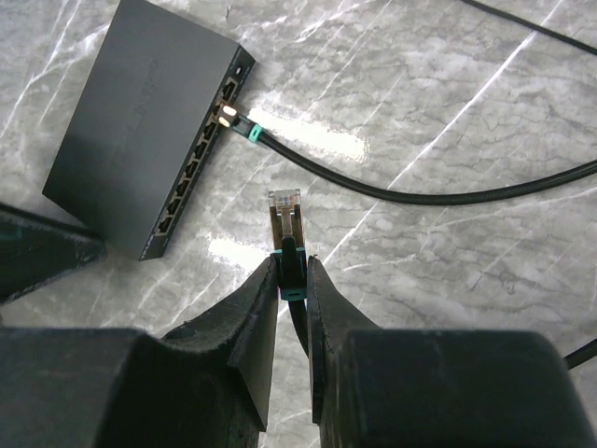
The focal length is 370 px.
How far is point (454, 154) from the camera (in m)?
0.218
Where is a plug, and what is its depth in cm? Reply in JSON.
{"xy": [284, 213], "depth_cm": 13.7}
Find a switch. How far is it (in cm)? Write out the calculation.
Position in the image: (140, 140)
Opposite edges: (93, 229), (191, 22)
Span in the image = sqrt((191 - 93)**2 + (229 - 22)**2) = 229 px
Physical span ~ 15.7 cm
Depth = focal length * physical span / span in the image = 370 * 15.7 / 229 = 25.4 cm
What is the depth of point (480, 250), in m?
0.215
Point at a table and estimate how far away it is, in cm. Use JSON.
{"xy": [448, 103], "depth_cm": 21.9}
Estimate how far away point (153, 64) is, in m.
0.244
